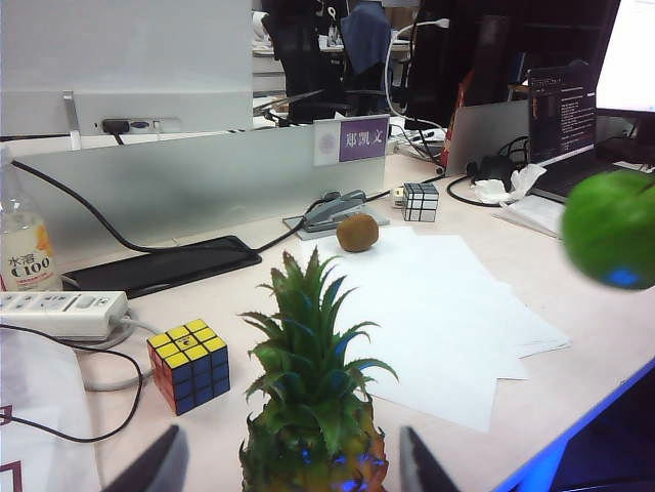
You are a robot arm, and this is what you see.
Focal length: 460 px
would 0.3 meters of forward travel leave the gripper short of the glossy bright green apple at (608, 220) no
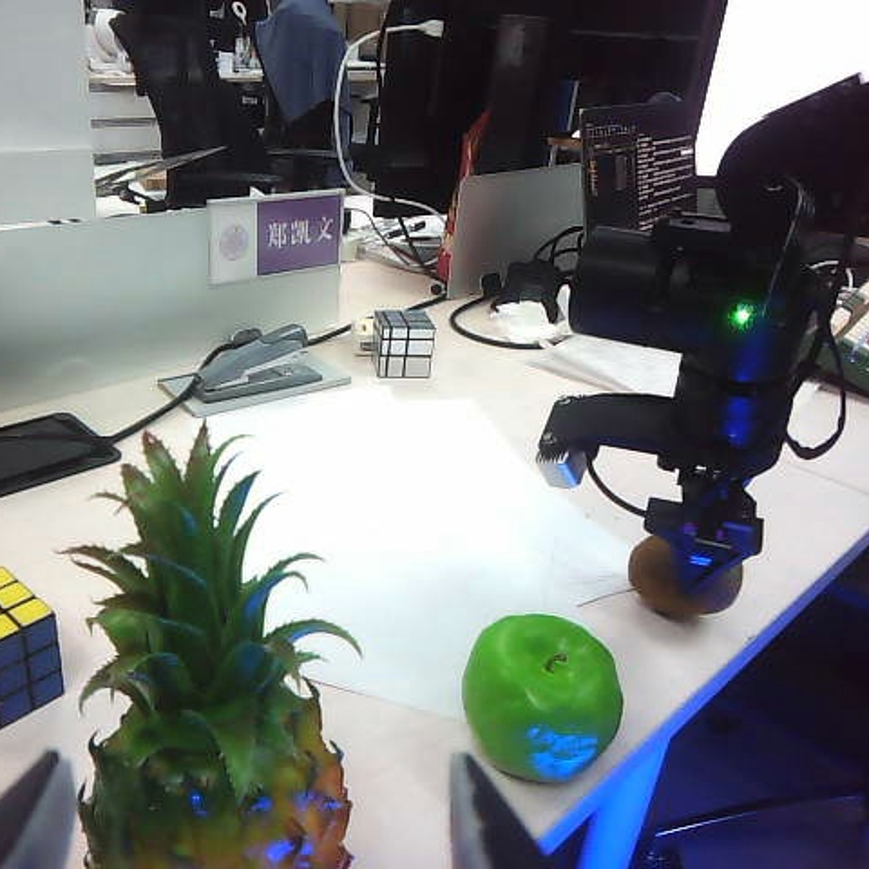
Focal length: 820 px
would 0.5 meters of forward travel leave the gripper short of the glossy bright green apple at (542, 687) no
